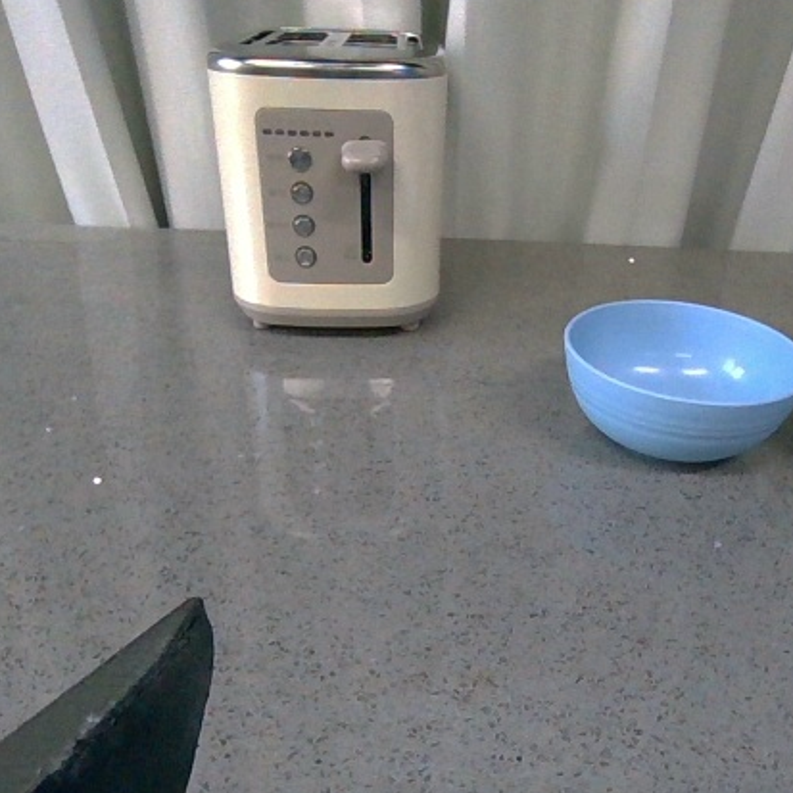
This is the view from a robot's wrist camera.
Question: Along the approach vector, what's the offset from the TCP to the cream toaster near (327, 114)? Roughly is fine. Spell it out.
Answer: Four hundred thirty-five millimetres.

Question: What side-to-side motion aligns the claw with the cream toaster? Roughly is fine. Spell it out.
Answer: Eighty-five millimetres to the left.

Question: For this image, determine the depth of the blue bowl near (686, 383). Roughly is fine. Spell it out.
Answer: Four hundred eighty-three millimetres.

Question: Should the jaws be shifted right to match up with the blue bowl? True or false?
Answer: True.

